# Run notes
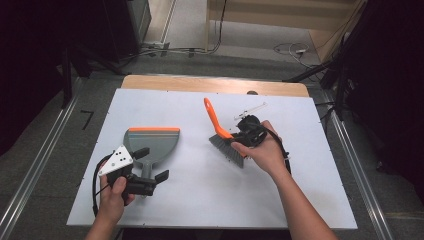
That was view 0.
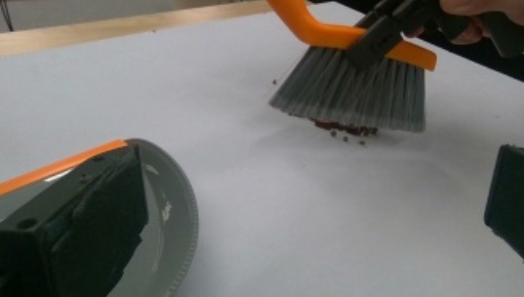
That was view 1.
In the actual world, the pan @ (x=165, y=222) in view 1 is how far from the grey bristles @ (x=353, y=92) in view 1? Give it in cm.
17.4
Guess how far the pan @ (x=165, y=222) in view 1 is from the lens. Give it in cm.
21.2
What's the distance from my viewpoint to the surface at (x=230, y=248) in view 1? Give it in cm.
21.2
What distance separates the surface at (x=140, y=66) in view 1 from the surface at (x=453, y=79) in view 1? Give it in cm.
41.2
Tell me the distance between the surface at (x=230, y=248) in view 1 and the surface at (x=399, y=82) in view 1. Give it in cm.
19.1
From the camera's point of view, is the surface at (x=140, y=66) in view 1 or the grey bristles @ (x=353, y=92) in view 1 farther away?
surface at (x=140, y=66) in view 1
